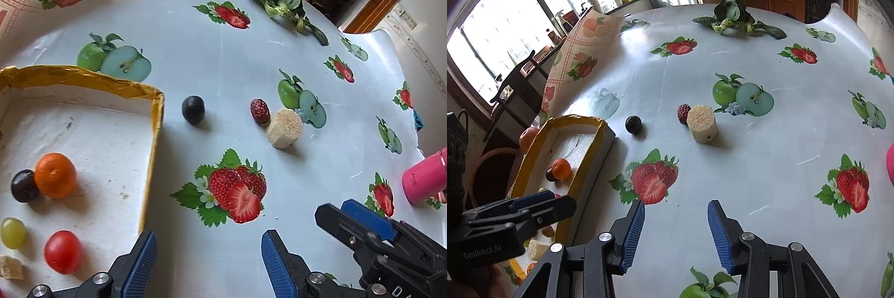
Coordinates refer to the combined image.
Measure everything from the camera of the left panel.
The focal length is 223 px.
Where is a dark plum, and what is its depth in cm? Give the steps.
Location: (192, 109)
Edges: (192, 95), (192, 125)
Span in the image = 125 - 95 = 30 px
Physical span ~ 3.0 cm
Distance from the camera = focal length * physical span / span in the image = 223 * 3.0 / 30 = 22.3 cm
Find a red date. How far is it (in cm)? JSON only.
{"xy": [259, 110], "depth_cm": 23.5}
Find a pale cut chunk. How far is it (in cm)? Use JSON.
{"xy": [285, 129], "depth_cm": 22.4}
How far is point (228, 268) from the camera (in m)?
0.18
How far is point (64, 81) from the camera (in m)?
0.16
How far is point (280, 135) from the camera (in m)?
0.23
